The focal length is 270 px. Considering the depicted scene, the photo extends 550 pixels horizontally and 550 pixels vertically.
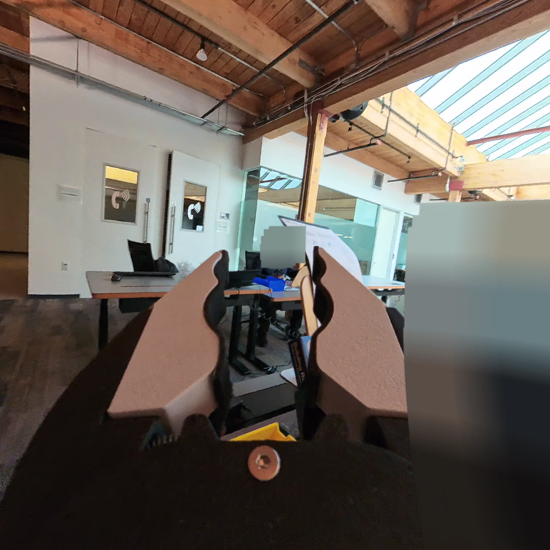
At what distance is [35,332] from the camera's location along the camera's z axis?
8.483 feet

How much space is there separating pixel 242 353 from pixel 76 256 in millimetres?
2943

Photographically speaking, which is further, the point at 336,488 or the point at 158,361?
the point at 158,361

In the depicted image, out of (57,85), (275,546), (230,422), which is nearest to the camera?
(275,546)

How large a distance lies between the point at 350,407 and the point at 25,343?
10.622 ft

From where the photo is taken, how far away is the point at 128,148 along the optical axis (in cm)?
396.7

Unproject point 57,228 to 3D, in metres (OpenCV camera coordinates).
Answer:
(-2.958, -0.634, 3.637)

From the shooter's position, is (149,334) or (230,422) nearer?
(149,334)

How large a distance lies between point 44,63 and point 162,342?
15.747 feet

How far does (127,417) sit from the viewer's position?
0.061 m

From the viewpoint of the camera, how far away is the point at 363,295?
0.324ft

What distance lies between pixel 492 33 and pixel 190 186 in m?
3.960

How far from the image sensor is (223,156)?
4874mm

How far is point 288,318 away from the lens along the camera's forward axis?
371.4cm

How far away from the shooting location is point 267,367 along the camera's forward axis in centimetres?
237.4

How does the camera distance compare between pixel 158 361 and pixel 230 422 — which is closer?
pixel 158 361

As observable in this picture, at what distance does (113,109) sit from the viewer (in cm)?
377.3

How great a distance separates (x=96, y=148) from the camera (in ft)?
12.290

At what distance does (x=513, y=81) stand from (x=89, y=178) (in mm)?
6689

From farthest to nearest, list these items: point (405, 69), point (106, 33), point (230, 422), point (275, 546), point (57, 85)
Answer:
point (57, 85) → point (106, 33) → point (405, 69) → point (230, 422) → point (275, 546)

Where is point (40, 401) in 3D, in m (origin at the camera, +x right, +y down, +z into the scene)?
(-1.441, 0.776, 1.642)

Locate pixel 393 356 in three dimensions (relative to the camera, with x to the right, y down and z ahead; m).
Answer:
(0.033, 0.023, 0.076)

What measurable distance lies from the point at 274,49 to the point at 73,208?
10.785 ft
